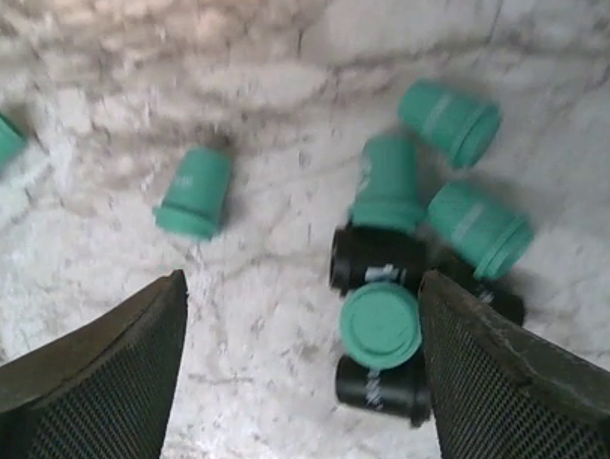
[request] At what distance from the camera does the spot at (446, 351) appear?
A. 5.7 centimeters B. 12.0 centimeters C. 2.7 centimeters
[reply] B.
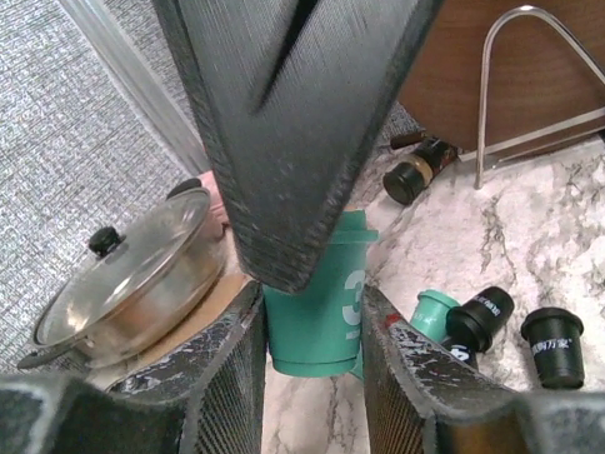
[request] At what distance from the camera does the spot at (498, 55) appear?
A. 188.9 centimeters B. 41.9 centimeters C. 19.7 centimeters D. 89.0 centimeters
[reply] B.
